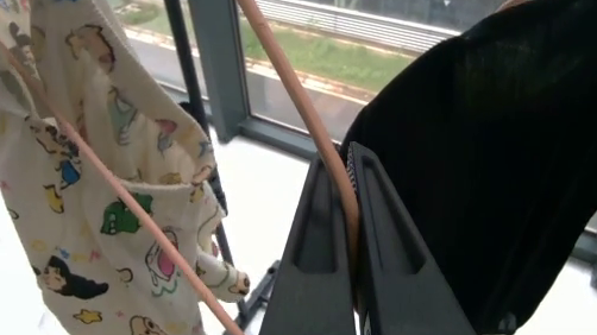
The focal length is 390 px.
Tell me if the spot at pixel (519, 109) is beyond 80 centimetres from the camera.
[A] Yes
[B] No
B
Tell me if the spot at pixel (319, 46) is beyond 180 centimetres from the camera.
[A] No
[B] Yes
A
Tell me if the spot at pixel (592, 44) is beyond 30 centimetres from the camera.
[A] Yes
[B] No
A
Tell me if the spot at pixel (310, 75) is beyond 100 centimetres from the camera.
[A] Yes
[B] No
A
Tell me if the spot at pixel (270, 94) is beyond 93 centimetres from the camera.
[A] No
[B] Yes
B
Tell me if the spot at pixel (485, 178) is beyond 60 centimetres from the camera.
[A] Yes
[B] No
B
